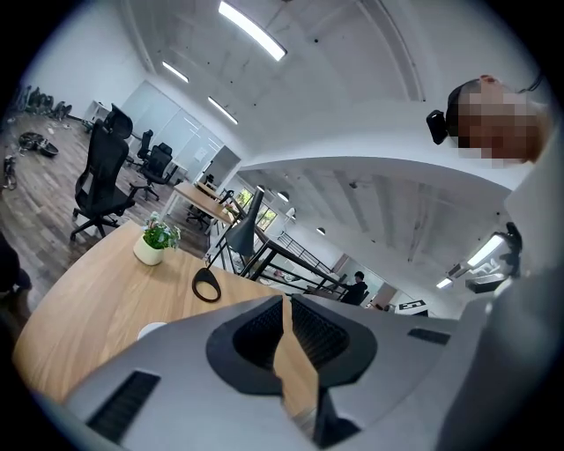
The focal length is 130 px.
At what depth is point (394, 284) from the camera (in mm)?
4230

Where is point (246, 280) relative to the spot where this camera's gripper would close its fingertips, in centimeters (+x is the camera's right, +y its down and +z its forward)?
(-26.7, 32.6, 76.3)

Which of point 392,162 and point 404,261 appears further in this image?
point 404,261

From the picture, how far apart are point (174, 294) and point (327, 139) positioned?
88.25 inches

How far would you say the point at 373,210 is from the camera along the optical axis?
3570 mm

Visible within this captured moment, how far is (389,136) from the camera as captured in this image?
3.017 ft

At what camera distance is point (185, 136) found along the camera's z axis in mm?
3455

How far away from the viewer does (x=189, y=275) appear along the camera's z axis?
0.532 meters

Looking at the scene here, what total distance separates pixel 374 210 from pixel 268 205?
4.483 metres

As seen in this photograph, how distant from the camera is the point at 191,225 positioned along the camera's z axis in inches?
101.41

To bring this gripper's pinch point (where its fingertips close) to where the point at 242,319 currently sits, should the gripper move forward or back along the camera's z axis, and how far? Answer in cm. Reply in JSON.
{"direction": "back", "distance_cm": 4.2}

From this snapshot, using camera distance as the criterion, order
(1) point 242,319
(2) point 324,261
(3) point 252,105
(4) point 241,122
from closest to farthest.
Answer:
(1) point 242,319, (3) point 252,105, (4) point 241,122, (2) point 324,261

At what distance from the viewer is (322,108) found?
2.157 meters

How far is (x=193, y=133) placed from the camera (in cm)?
353.9

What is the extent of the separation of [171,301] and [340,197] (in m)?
4.698

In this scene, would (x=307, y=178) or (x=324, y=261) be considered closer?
(x=307, y=178)

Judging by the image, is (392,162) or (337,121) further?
(337,121)

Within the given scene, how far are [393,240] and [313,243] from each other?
383.9 cm

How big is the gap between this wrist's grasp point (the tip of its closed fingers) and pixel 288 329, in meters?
0.775

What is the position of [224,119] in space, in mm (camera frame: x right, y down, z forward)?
(-2104, -3823, 3747)

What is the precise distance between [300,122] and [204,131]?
339.6 cm

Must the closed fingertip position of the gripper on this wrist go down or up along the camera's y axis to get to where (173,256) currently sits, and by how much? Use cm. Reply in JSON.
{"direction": "down", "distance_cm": 9.7}

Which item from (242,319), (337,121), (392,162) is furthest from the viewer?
(337,121)

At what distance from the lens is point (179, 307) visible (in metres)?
0.353

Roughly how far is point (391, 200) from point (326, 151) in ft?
8.047

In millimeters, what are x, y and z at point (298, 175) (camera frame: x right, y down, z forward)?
(573, -1951, 4903)

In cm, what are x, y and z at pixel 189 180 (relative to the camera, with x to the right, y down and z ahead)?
(-339.2, -168.3, 410.6)
